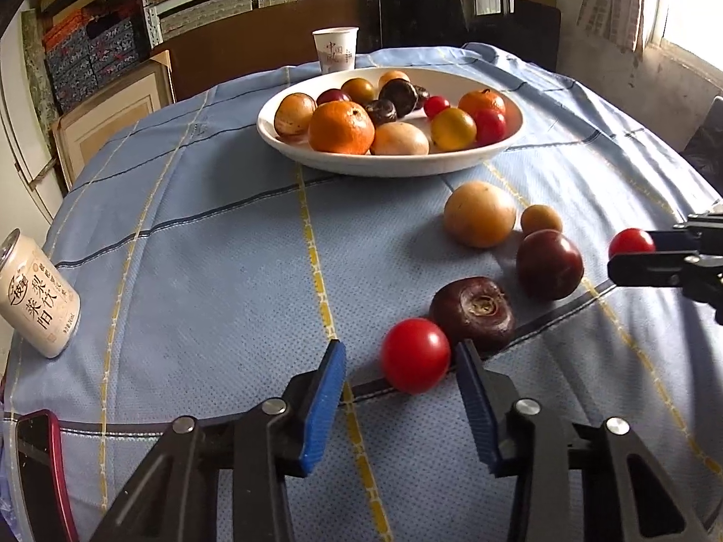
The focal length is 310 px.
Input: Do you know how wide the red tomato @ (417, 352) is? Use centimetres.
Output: Best guess: 2.9 cm.
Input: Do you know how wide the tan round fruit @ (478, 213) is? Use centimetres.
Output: Best guess: 4.2 cm.
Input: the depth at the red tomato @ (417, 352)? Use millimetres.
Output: 119 mm from the camera.
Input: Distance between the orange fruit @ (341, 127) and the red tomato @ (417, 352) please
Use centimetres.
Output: Looks like 14.9 cm.
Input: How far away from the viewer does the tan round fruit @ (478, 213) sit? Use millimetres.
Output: The depth is 173 mm.
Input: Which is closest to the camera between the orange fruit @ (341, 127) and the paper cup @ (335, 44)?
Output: The orange fruit, it seems.
